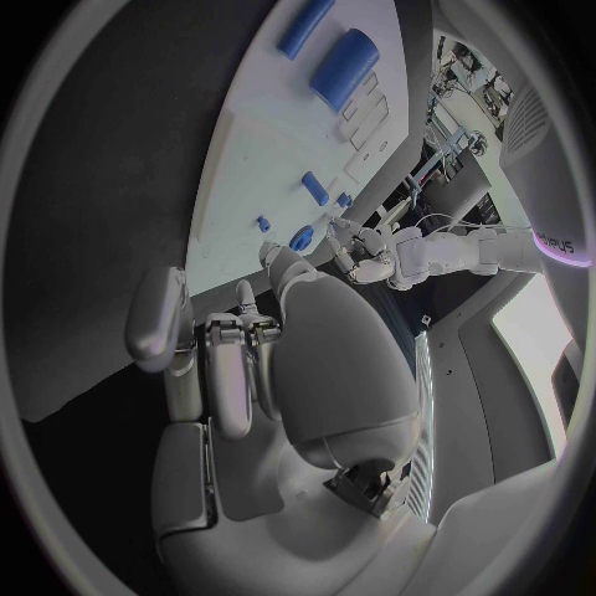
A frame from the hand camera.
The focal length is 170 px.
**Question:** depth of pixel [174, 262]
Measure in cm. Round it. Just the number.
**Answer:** 16

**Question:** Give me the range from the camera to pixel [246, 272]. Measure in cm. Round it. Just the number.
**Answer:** 30

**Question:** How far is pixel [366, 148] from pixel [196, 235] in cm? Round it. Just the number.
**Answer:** 27

